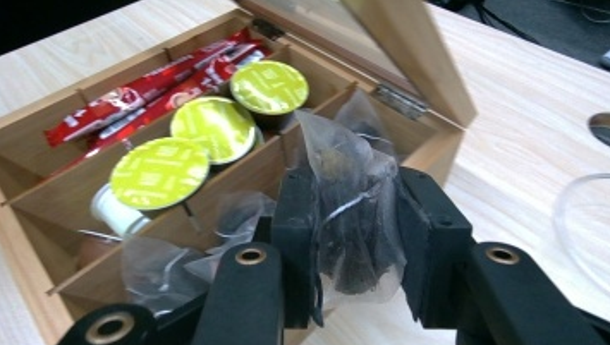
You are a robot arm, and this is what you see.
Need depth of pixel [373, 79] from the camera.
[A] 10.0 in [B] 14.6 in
[A]
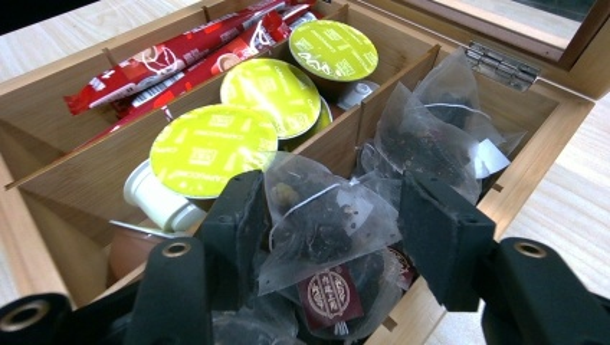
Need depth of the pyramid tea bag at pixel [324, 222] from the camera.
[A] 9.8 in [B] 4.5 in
[B]
